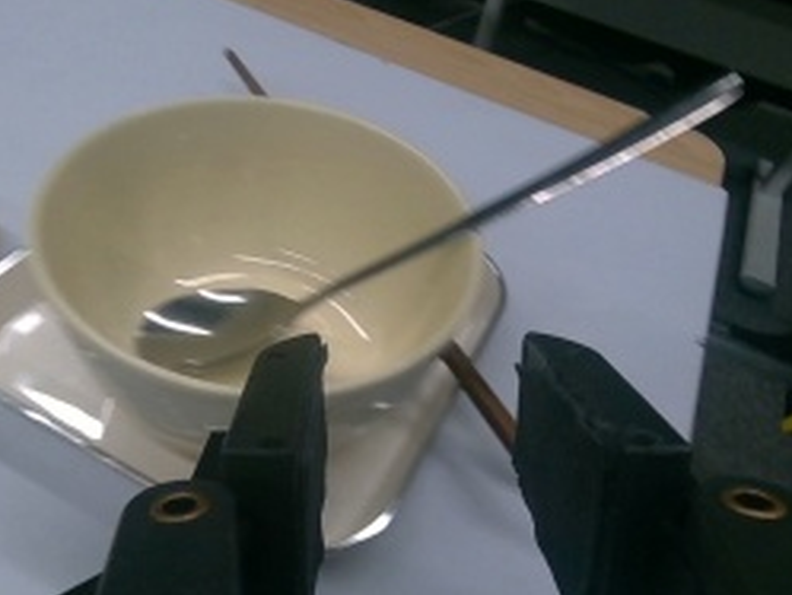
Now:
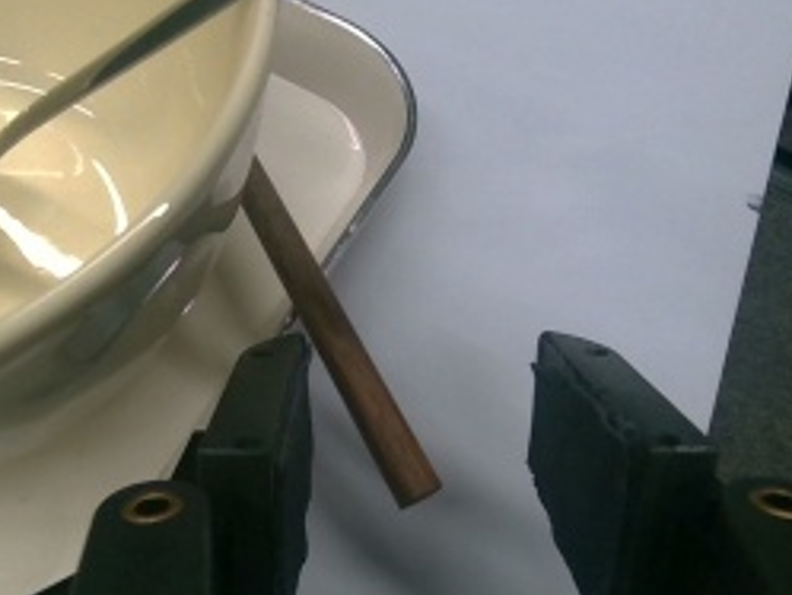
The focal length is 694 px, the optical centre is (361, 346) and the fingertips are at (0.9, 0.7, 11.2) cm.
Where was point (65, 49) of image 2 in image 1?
[340, 260]
